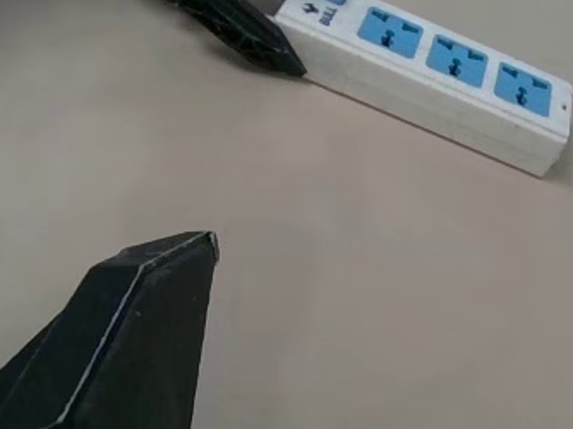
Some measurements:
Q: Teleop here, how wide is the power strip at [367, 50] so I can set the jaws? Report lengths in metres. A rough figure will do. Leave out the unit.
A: 0.06
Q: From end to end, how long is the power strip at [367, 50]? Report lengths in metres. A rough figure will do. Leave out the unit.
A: 0.17
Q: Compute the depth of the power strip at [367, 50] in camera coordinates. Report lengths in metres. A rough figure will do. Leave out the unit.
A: 0.37
